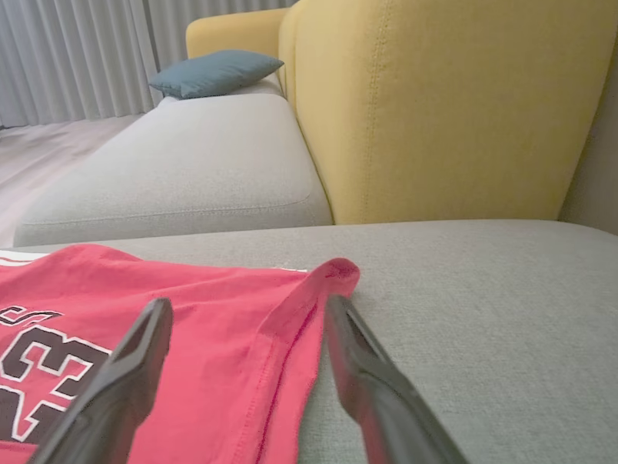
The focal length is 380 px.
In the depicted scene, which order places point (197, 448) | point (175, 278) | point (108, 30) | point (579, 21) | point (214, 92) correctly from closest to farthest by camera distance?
point (197, 448)
point (175, 278)
point (579, 21)
point (214, 92)
point (108, 30)

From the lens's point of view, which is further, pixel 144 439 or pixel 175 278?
pixel 175 278

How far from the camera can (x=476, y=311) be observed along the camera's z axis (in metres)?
0.299

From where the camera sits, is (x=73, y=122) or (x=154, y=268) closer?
(x=154, y=268)

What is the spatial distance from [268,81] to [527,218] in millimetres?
1582

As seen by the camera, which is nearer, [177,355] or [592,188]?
[177,355]

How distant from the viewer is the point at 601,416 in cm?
22.0

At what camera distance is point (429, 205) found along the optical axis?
56.3 cm

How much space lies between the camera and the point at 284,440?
183mm

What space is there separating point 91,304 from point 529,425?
0.977 ft

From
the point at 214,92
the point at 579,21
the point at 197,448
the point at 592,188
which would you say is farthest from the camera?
the point at 214,92

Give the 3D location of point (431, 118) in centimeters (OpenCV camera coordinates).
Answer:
(14.6, -13.6, 51.3)

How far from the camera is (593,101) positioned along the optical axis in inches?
20.99

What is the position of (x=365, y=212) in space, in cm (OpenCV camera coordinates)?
(8.1, -2.7, 58.7)

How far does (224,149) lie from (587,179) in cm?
59.6

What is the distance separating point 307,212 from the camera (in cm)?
63.8

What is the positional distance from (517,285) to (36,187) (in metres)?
2.165

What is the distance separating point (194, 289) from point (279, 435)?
0.135 meters

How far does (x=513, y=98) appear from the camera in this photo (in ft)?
1.672

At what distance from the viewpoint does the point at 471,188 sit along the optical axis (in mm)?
556

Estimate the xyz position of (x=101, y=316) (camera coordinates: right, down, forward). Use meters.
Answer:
(-0.151, 0.060, 0.250)

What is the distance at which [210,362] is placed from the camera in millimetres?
227

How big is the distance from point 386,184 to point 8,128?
4309 millimetres
